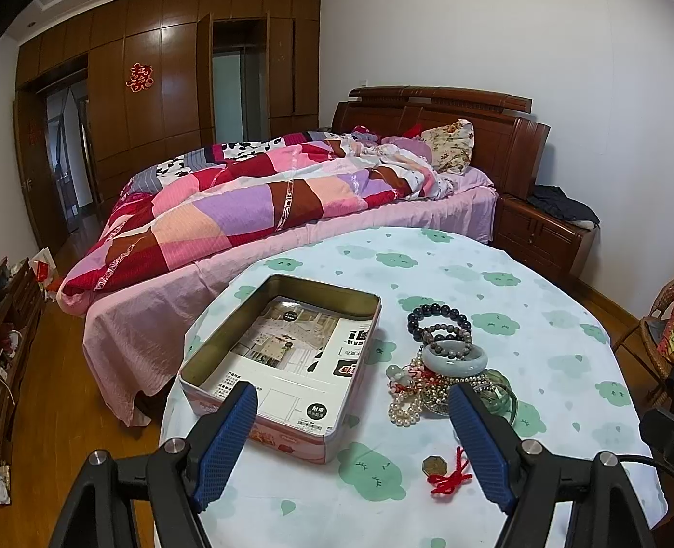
<question>Of the two, the point at [311, 70] and the table @ [566, 321], which is closest to the camera?</question>
<answer>The table @ [566, 321]</answer>
<question>Between the point at [447, 63] and the point at [362, 287], which is further from where the shot was taken?</question>
<answer>The point at [447, 63]</answer>
<question>From where this photo was taken, how far away is the point at [131, 172]?</question>
<answer>Approx. 2.417 m</answer>
<question>From the viewpoint of this shot, is the point at [295, 469] under 0.12 m away? Write 1 for yes and 0 for no.</question>
<answer>0</answer>
